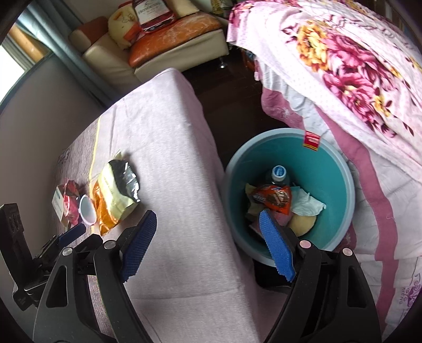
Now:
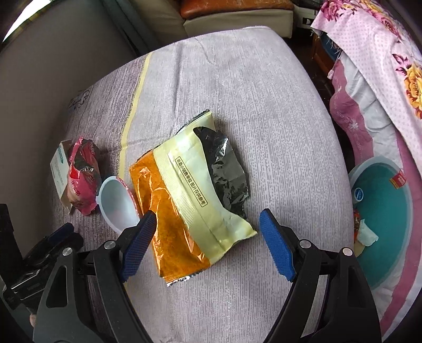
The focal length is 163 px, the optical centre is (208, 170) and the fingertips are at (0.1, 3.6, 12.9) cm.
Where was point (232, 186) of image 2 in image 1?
[130, 185]
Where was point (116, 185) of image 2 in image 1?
[87, 200]
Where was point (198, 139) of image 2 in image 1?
[111, 167]
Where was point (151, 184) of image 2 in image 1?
[99, 195]
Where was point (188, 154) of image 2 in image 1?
[108, 175]
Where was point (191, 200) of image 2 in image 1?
[110, 198]
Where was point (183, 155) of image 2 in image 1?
[106, 176]
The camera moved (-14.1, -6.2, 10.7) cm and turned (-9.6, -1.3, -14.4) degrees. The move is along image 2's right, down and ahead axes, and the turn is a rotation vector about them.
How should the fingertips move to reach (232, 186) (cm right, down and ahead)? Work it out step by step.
Match in image 1: (130, 185)
Lens distortion: too large to triangulate
Depth ≈ 13.3 cm
Right of the camera = (x − centre x) × depth / focal length = (232 − 208) × 13.3 / 163 = 2.0 cm
Down from the camera = (y − centre y) × depth / focal length = (186 − 170) × 13.3 / 163 = 1.3 cm
Offset = (right, down, depth) − fingertips = (2.0, 1.3, 13.3) − (0.1, 3.6, 12.9) = (1.9, -2.3, 0.4) cm
Would the fingertips close on that exact spot? no
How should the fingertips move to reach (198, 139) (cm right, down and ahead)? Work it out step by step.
Match in image 1: (111, 167)
Lens distortion: too large to triangulate
Depth ≈ 12.7 cm
Right of the camera = (x − centre x) × depth / focal length = (198 − 208) × 12.7 / 163 = -0.8 cm
Down from the camera = (y − centre y) × depth / focal length = (139 − 170) × 12.7 / 163 = -2.4 cm
Offset = (right, down, depth) − fingertips = (-0.8, -2.4, 12.7) − (0.1, 3.6, 12.9) = (-0.9, -6.0, -0.2) cm
Would the fingertips close on that exact spot? no
